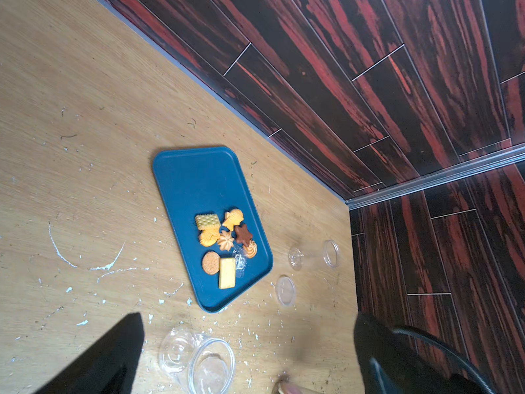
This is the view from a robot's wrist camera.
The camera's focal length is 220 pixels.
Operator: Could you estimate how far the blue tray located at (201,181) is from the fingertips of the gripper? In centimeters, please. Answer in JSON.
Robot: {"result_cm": 41.1}
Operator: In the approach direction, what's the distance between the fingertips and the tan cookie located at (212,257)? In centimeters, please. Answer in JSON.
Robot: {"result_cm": 28.2}
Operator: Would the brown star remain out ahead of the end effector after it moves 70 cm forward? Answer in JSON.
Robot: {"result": false}
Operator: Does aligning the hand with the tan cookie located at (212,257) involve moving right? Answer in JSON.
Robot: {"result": false}
